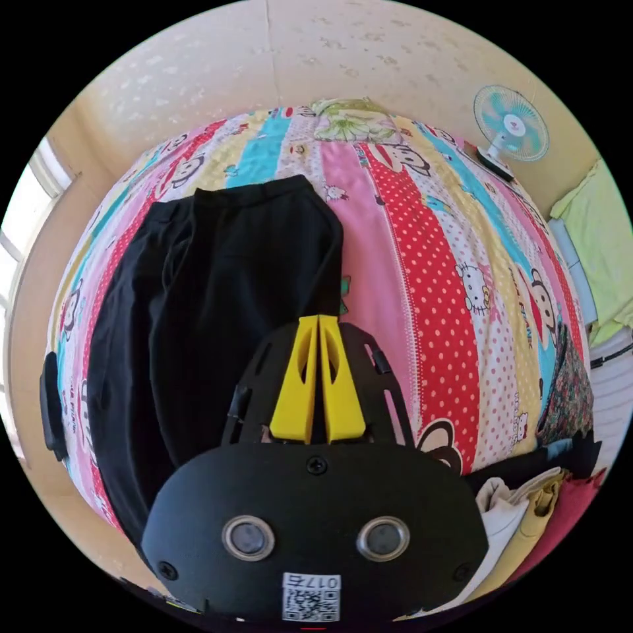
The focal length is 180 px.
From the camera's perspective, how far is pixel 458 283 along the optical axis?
0.214 m

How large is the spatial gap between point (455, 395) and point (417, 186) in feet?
1.239

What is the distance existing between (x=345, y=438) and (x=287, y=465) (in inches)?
0.94

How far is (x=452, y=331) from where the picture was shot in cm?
19.8

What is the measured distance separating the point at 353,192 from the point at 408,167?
191 mm

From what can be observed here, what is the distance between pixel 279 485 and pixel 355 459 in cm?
2.3

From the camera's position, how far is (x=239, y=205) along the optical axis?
0.243 m

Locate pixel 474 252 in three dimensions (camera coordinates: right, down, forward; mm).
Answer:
(264, -118, 227)

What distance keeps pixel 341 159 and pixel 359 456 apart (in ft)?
1.587

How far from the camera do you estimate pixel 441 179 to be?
0.291 m

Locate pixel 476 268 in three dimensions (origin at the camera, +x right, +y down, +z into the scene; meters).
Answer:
(0.252, -0.085, 0.218)

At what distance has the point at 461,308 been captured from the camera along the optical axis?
0.205m

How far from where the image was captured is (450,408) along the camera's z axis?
175mm

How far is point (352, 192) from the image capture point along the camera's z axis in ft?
0.884

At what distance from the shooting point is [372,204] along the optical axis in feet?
0.850

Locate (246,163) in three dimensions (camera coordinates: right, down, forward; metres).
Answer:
(-0.170, -0.387, 0.327)

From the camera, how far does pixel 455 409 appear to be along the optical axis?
174 millimetres

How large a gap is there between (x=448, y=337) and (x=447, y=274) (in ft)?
0.298
